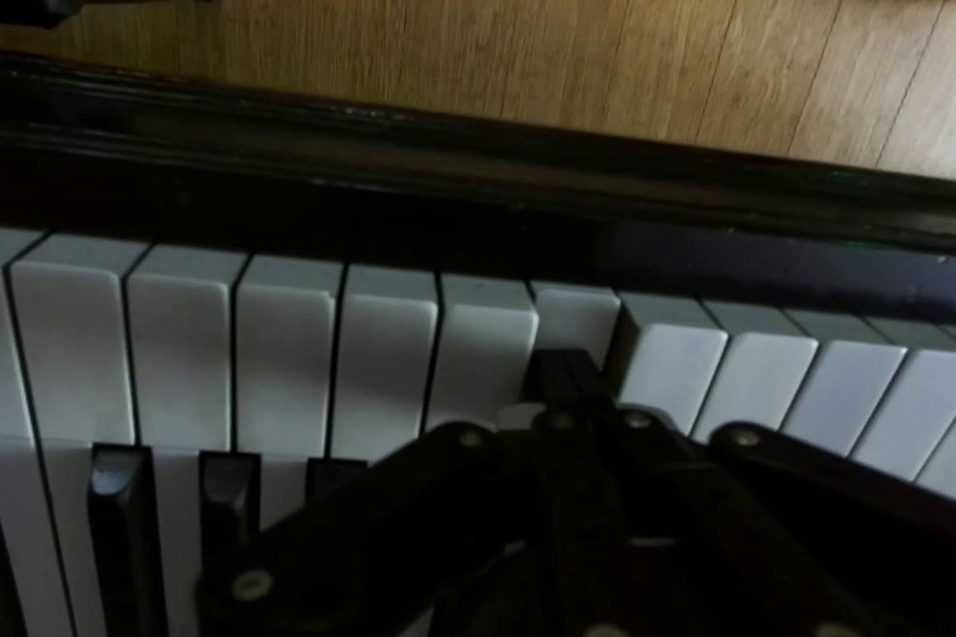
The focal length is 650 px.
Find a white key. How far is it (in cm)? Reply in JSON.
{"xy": [574, 319], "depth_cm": 15.7}
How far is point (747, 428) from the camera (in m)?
0.12
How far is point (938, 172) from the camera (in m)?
0.92
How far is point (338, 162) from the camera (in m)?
0.15
